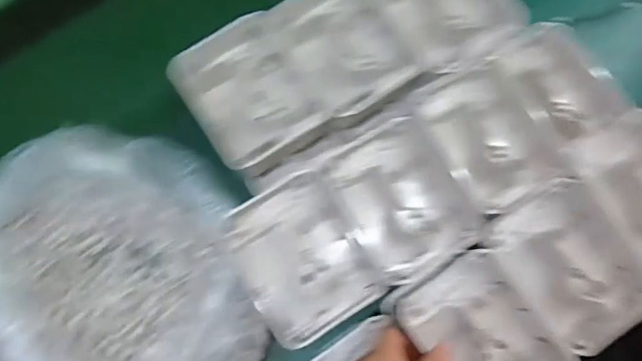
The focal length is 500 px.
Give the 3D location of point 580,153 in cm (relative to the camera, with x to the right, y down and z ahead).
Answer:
(24.2, -2.5, 46.7)

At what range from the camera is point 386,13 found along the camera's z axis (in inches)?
18.52

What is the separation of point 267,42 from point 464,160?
213 mm

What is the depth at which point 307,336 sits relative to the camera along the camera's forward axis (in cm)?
41.1

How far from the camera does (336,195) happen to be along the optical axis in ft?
1.464

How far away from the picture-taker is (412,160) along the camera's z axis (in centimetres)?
44.9

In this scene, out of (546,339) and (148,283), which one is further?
(148,283)

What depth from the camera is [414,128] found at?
0.442 meters

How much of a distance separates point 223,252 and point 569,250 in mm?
314

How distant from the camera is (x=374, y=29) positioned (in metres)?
0.473

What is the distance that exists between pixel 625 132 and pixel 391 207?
0.226m

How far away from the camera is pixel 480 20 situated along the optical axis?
473 mm

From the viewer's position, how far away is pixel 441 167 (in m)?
0.445

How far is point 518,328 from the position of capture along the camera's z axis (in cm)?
43.5

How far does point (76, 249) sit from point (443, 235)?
34.6 centimetres

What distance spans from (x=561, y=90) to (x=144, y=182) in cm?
42.0

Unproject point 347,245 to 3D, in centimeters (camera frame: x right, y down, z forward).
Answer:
(2.4, 5.9, 45.4)

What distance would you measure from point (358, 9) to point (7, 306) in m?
0.422

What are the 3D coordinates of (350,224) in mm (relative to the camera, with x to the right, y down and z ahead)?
(27, 40, 452)

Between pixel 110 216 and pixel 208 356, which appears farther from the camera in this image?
pixel 110 216

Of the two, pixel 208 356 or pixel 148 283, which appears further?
pixel 148 283
